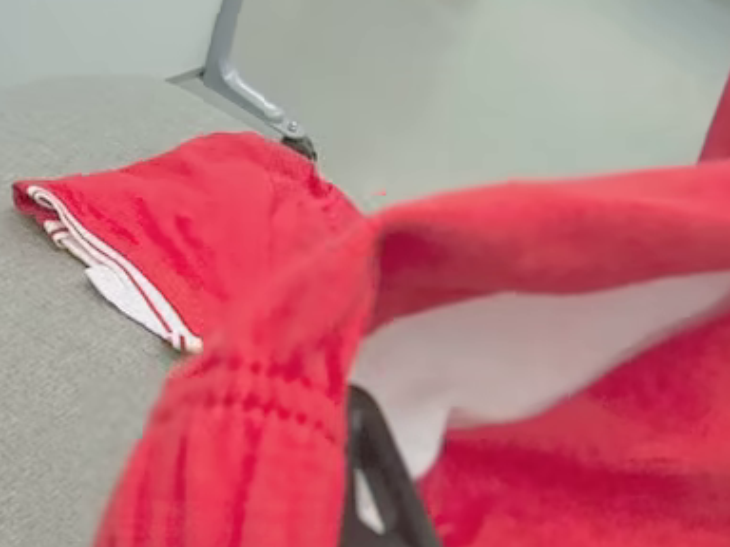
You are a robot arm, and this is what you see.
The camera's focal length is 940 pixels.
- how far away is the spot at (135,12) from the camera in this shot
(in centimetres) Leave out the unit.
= 118.7
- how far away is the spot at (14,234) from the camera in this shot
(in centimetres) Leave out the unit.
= 53.7
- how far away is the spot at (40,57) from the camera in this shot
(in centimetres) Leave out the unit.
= 108.6
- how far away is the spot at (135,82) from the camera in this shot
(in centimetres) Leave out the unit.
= 76.3
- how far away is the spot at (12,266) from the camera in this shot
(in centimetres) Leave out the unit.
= 51.5
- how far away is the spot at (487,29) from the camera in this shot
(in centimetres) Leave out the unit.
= 223.1
